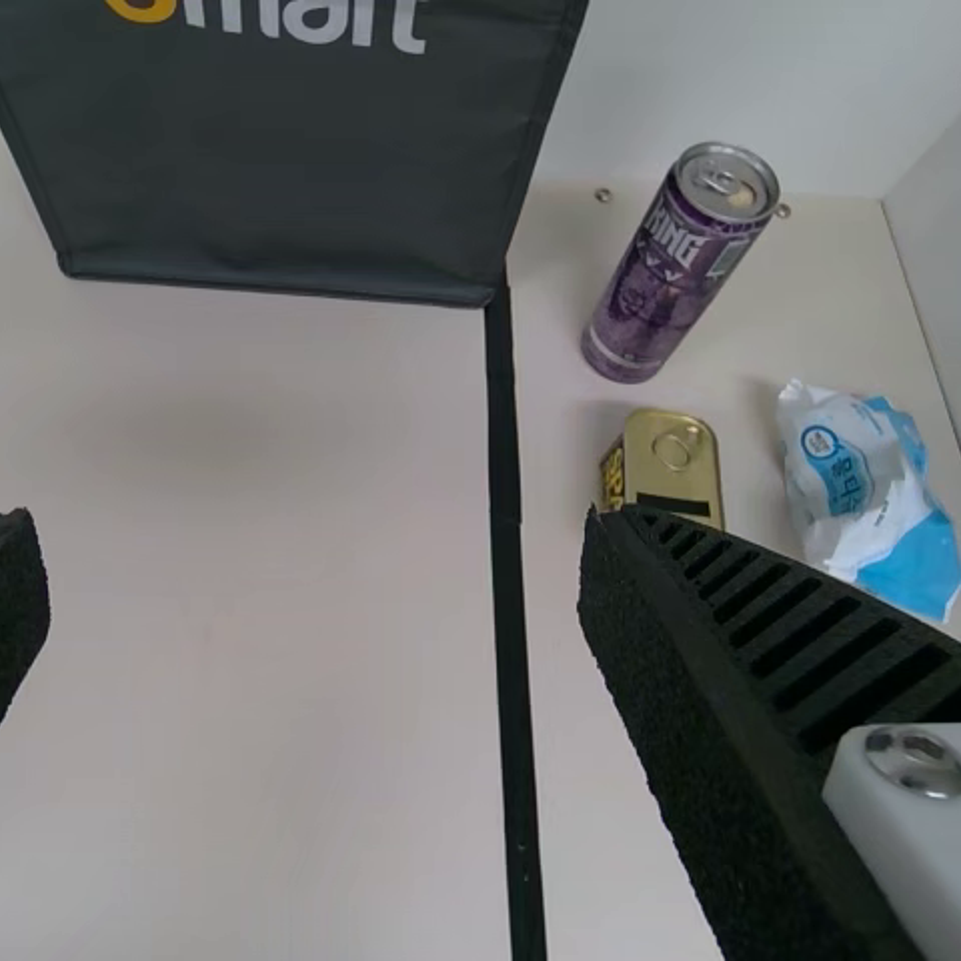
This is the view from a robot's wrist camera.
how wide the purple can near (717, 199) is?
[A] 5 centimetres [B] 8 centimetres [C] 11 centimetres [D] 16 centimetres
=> A
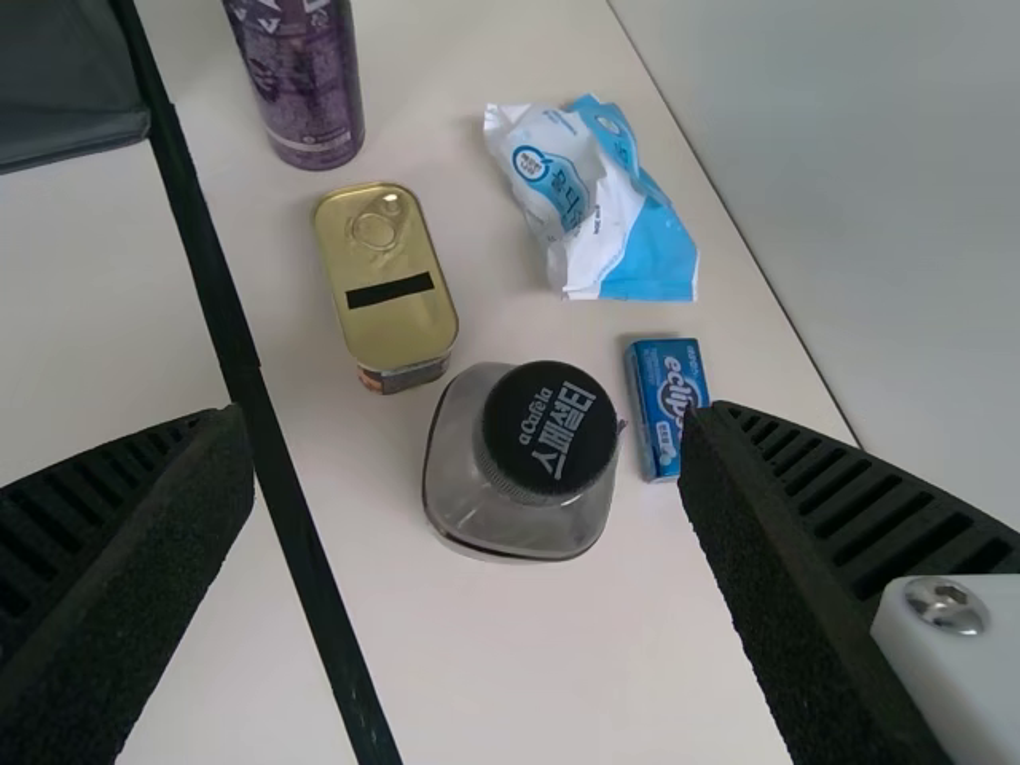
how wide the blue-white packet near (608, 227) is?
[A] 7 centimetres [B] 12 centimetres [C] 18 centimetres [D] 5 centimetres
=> A
